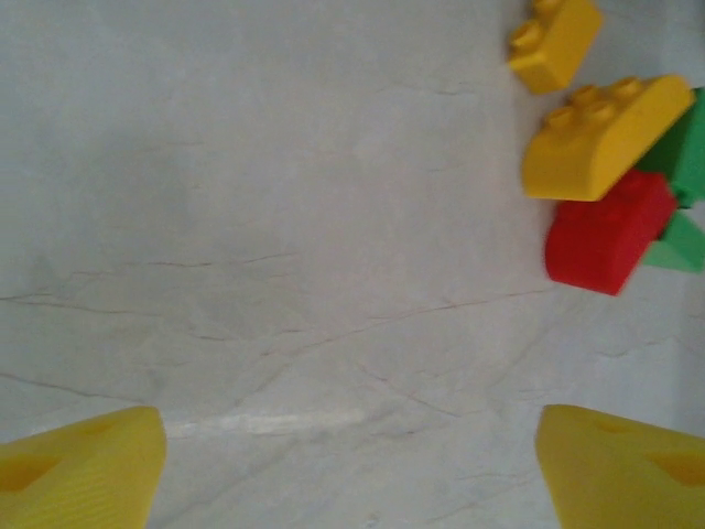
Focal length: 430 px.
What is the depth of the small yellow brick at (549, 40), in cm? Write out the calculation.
True size ≈ 2.6 cm
Edges: (522, 24), (583, 59)
Size in the image = √((583 − 522)² + (59 − 24)²) = 70 px
Depth = focal length × true size ÷ size in the image = 430 × 2.6 ÷ 70 = 16.0 cm
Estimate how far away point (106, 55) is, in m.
0.108
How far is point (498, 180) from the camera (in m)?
0.171
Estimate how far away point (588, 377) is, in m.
0.222
